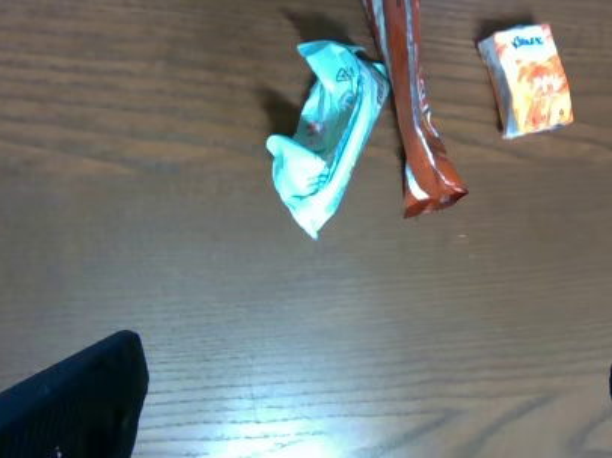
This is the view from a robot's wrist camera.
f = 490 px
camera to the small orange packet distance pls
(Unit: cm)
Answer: 33.6 cm, roughly.
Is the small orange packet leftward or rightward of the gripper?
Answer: Right.
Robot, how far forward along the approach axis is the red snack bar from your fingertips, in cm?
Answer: Around 24.8 cm to go.
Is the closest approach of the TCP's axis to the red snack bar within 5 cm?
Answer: Yes
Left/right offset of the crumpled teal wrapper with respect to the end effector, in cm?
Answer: It comes to 2.9 cm left.
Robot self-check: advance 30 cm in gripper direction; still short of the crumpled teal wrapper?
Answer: No
